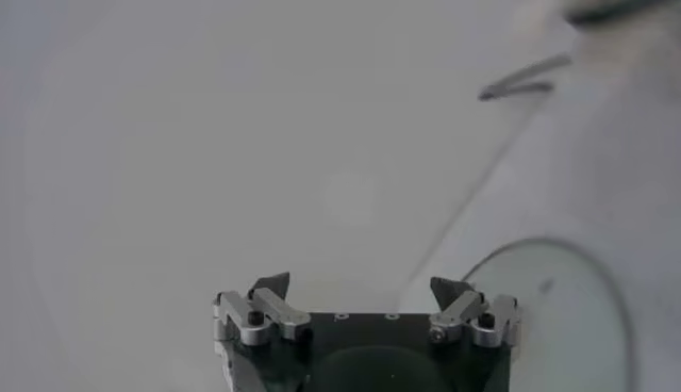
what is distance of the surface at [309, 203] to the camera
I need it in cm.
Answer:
63.9 cm, roughly.
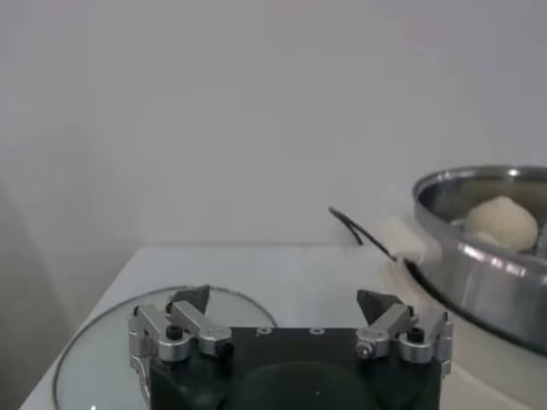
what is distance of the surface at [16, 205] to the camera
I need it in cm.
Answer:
73.1 cm, roughly.
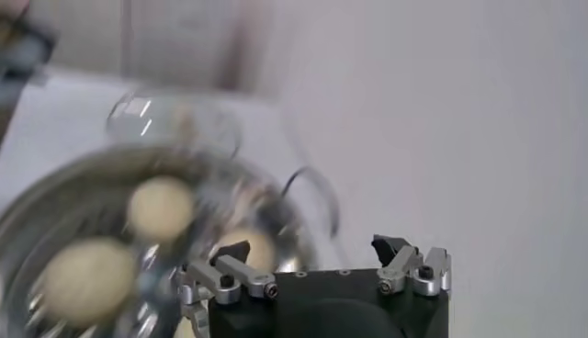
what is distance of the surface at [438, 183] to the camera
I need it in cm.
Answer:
45.3 cm, roughly.
